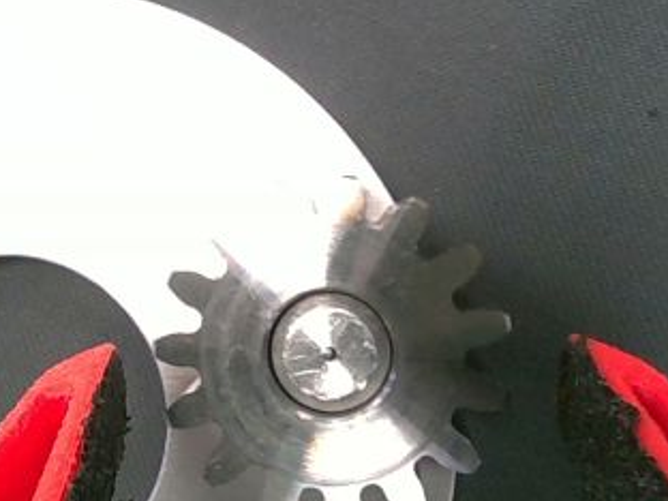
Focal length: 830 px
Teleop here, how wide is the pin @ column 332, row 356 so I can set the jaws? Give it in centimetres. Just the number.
1.4
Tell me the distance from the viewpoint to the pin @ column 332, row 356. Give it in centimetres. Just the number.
9.3
